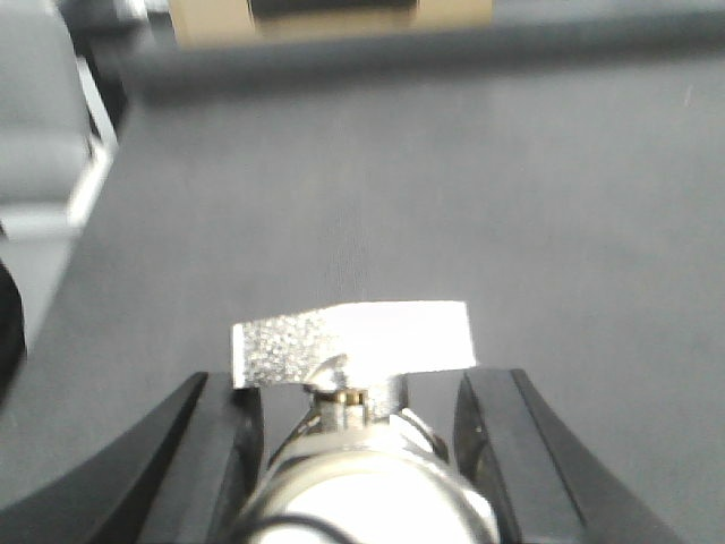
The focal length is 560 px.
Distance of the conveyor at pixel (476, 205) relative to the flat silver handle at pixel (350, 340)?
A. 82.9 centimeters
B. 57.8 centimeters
B.
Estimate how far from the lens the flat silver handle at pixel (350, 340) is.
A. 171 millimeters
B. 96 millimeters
B.
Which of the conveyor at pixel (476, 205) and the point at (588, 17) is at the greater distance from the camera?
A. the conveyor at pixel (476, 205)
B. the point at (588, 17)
B.
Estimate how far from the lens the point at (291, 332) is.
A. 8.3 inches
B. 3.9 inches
B.
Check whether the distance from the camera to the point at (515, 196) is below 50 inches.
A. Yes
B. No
A.
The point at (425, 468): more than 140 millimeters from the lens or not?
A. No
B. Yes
A.
